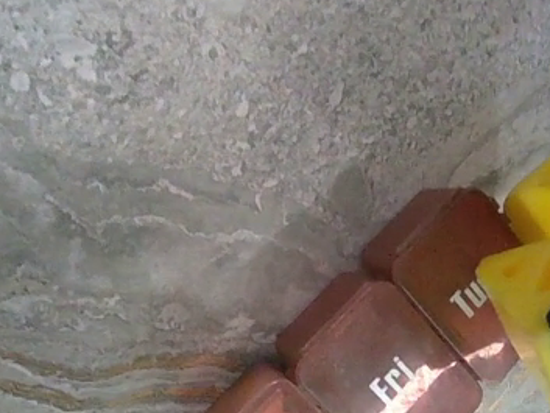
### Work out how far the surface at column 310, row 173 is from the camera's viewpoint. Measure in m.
0.143 meters from the camera.

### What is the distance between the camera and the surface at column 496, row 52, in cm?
It's 15.5 centimeters away.

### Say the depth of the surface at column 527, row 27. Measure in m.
Roughly 0.157 meters from the viewpoint.

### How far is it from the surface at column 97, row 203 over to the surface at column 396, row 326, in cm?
About 6.8 centimeters apart.

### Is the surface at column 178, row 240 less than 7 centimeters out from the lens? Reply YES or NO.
NO.

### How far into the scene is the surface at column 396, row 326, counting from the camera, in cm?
Somewhere near 12.7 centimeters.

